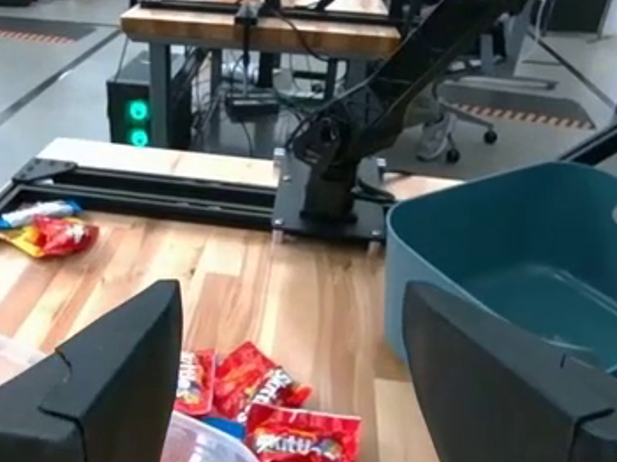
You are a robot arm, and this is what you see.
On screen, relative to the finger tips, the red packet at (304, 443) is lower.
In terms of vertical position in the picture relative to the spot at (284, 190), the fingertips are further down.
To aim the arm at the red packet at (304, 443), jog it 3 cm right and 23 cm down.
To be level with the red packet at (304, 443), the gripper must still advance 22 cm.
